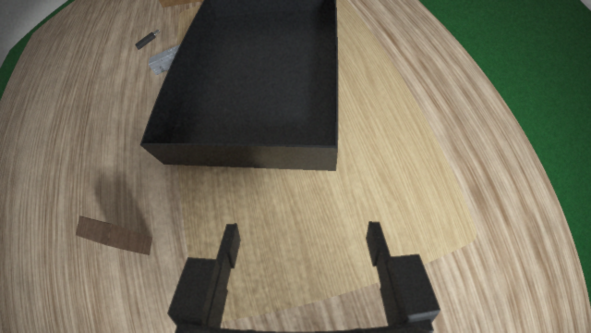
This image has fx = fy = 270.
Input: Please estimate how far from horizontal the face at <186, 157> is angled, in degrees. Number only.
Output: 90
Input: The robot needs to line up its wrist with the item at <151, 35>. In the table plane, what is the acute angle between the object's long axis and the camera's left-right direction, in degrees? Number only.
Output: 40
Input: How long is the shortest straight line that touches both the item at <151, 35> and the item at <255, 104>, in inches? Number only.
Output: 4.5
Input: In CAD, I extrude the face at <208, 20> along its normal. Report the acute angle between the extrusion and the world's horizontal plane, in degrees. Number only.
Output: 0
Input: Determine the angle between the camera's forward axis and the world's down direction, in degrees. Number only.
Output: 24
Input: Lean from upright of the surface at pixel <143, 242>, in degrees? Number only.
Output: 0
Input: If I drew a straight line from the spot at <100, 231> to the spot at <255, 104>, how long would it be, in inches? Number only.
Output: 9.0
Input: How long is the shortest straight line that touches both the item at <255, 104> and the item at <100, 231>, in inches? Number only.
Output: 3.6
